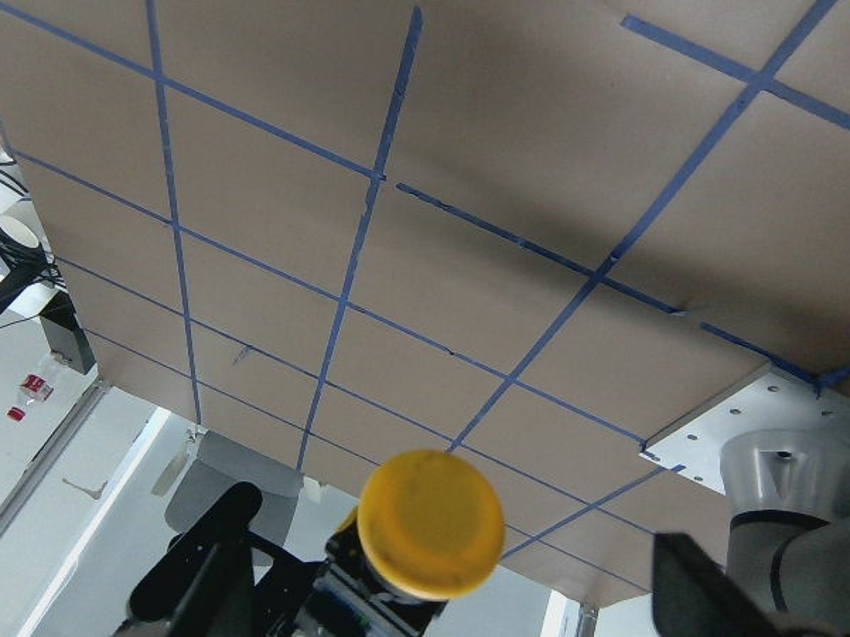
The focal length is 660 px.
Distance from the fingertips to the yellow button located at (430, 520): 1.9 in.
